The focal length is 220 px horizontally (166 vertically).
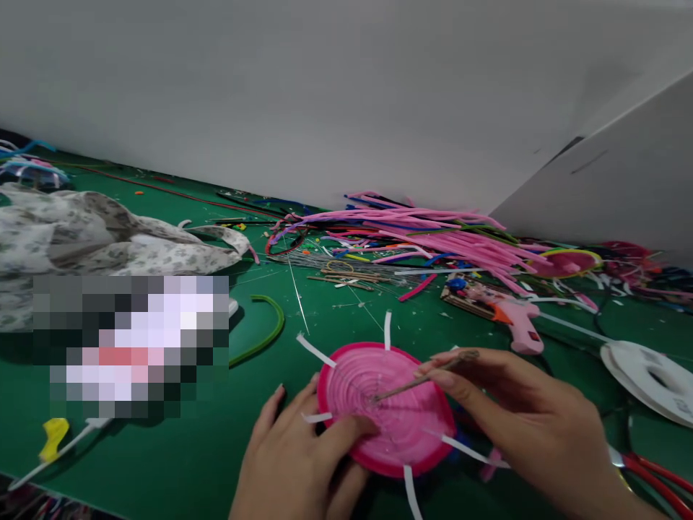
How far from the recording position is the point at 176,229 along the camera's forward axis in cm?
31.1

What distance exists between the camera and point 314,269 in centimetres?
37.5

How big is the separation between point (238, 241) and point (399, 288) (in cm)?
28.1

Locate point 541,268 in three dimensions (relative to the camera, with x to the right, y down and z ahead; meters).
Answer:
(0.386, 0.022, 0.516)

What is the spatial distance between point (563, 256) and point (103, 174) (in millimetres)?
1035

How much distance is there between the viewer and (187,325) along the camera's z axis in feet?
0.724

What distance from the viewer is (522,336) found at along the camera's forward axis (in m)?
0.322

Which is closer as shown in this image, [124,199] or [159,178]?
[124,199]

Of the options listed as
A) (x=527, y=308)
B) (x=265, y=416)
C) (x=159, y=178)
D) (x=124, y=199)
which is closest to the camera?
(x=265, y=416)

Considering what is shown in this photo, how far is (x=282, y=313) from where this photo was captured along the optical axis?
0.293 meters

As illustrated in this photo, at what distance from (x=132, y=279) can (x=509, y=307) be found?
20.52 inches

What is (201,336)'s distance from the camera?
0.231 m

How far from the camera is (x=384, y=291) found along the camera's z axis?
373mm

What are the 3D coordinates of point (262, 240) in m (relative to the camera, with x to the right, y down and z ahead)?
(-0.161, -0.050, 0.408)

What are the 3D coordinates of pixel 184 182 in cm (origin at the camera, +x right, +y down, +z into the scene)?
(-41.9, -26.4, 52.5)

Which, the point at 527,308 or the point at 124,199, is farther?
the point at 124,199

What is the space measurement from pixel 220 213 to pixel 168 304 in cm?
32.4

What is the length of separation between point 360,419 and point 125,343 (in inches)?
8.78

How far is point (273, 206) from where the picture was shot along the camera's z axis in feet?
1.696

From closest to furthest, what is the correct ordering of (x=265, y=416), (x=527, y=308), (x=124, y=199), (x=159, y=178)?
(x=265, y=416) < (x=527, y=308) < (x=124, y=199) < (x=159, y=178)

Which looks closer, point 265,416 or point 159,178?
point 265,416

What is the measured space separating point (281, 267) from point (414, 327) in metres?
0.231

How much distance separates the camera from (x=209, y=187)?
53.4 cm
